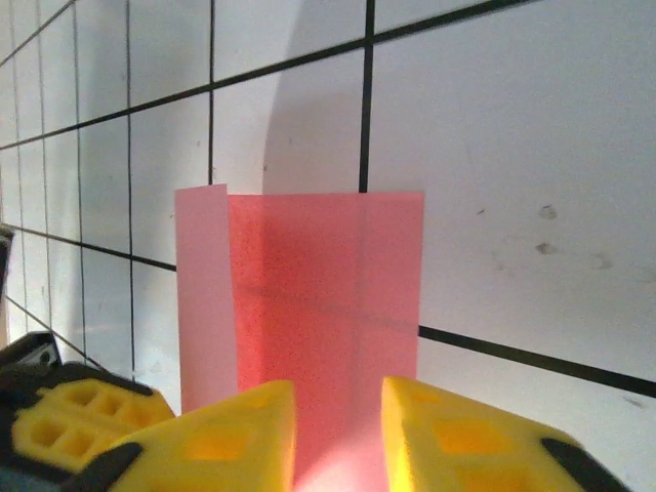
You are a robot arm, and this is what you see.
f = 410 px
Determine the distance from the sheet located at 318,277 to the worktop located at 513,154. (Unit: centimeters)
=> about 8.6 cm
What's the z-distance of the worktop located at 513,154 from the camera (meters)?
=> about 0.114 m
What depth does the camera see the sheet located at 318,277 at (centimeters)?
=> about 16.6 cm
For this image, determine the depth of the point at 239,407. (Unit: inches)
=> about 3.0 in
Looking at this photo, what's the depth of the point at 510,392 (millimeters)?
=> about 118 mm
